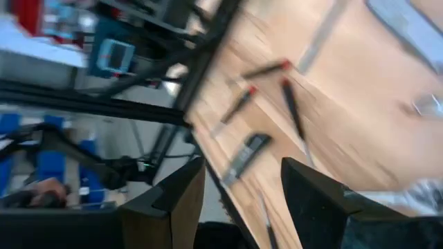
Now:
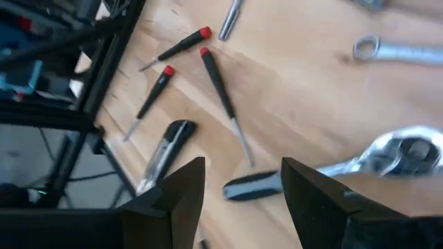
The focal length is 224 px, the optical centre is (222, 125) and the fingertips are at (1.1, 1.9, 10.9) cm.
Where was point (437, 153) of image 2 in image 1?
out of view
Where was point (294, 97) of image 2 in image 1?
[356, 132]
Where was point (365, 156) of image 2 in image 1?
[409, 193]
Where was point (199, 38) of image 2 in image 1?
[278, 66]
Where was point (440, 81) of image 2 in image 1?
out of view
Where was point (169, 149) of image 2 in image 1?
[247, 152]
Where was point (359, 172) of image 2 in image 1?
[404, 203]
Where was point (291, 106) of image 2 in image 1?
[352, 139]
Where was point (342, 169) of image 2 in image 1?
[388, 198]
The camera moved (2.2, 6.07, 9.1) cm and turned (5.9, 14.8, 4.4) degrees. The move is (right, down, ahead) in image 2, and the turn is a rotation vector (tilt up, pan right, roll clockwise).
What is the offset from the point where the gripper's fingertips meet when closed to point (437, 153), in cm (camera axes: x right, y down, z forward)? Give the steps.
Same point in image 1: out of view, so can't triangulate
Depth ≈ 14.8 cm
Right of the camera ≈ 14.4 cm
Down from the camera ≈ 1.9 cm
From the fingertips = (right, down, depth) − fingertips = (14.4, 1.9, 14.8) − (1.1, 1.9, 10.9) = (13.3, 0.0, 3.9) cm
Would closing now pinch that exact spot? no
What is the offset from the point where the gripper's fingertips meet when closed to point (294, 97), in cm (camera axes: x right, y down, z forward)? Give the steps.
Same point in image 1: (356, 132)
Lens distortion: small
Corrected for the turn = (356, 132) rotated by (-5.9, -14.8, -4.4) degrees = (288, 146)
Parallax in y = 146 − 97 = 49 px
Pixels from centre = 146 − 125 = 21 px
Depth = (focal length × move down − pixels from centre × move ahead) / parallax = (224 × 6.07 − 21 × 9.1) / 49 = (1359.68 − 191.1) / 49 = 1168.58 / 49 = 23.8 cm
Right of the camera = (x − centre x) × depth / focal length = (294 − 222) × 23.8 / 224 = 7.7 cm
Down from the camera = (y − centre y) × depth / focal length = (97 − 125) × 23.8 / 224 = -3.0 cm
From the fingertips = (right, down, depth) − fingertips = (7.7, -3.0, 23.8) − (1.1, 1.9, 10.9) = (6.6, -4.9, 12.9) cm
Would closing now pinch that exact spot? no
